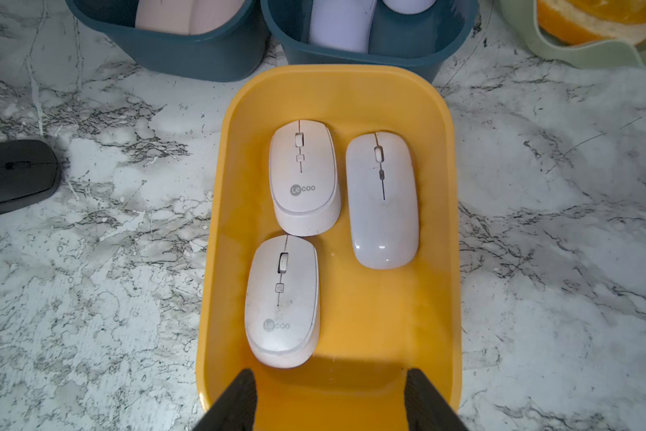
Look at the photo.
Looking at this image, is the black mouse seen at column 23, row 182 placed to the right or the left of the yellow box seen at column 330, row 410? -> left
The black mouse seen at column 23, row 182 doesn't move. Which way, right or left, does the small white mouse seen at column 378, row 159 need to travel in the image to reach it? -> left
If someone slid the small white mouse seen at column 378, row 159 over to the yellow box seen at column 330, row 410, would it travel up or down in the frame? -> down
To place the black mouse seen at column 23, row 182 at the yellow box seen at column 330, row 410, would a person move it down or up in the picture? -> down
